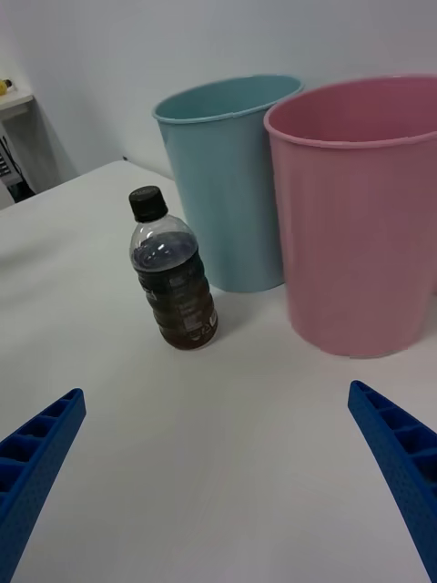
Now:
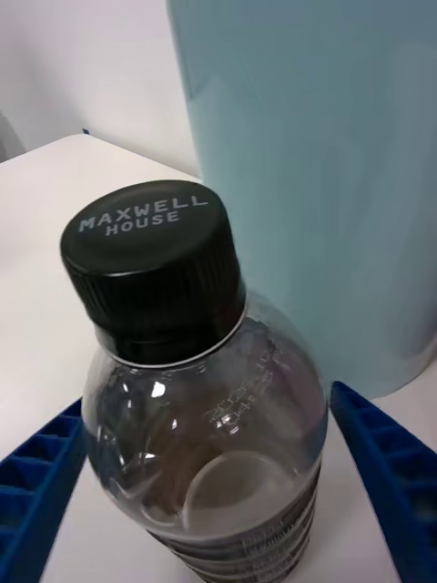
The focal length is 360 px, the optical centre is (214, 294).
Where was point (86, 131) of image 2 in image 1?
[125, 158]
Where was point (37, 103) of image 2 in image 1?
[90, 138]
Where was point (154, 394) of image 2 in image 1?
[145, 235]
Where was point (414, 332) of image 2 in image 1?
[267, 251]
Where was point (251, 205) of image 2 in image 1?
[189, 196]
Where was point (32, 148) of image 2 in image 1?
[84, 171]
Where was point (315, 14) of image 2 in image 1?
[191, 141]
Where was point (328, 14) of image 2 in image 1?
[194, 141]
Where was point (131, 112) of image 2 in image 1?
[155, 147]
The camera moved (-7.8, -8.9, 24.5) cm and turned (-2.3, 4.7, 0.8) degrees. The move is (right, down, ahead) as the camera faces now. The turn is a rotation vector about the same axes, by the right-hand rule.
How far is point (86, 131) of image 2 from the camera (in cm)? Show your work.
Same point in image 1: (125, 158)
Lens distortion: small
With the camera's turn undone = (125, 158) rotated by (2.3, -4.7, -0.8) degrees = (89, 139)
Shift in y = 139 - 131 = 8 px, too small to triangulate
Depth ≈ 69.1 cm
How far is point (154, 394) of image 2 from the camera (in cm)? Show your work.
Same point in image 1: (145, 235)
Lens distortion: small
With the camera's turn undone = (145, 235) rotated by (2.3, -4.7, -0.8) degrees = (112, 220)
Shift in y = 220 - 394 = -174 px
Pixels from centre = 220 - 294 = -74 px
Depth = (focal length · move down - pixels from centre · move ahead) / shift = (360 · (-8.9) - (-74) · 24.5) / (-174) = (-3204 - (-1813)) / (-174) = -1391 / (-174) = 8.0 cm
